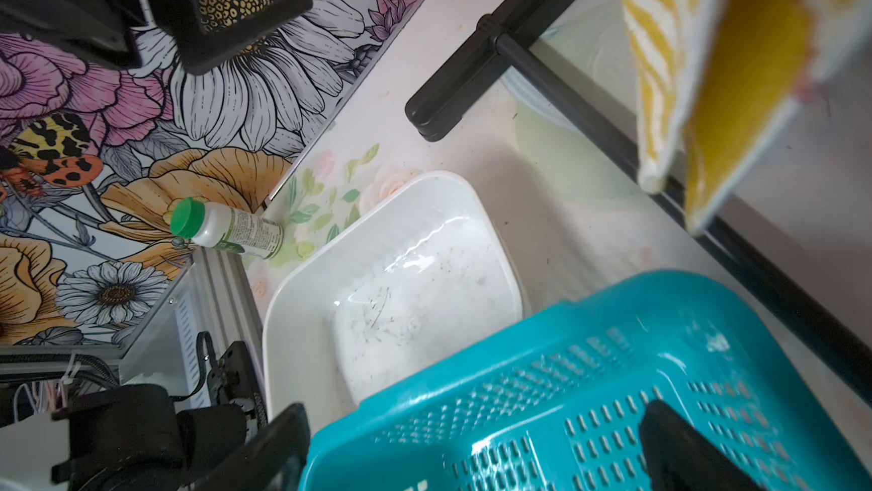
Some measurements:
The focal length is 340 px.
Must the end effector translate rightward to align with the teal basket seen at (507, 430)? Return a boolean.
true
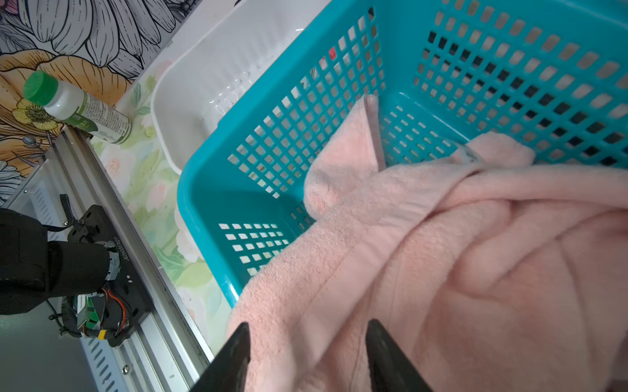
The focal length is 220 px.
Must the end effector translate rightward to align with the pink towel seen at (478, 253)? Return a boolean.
true
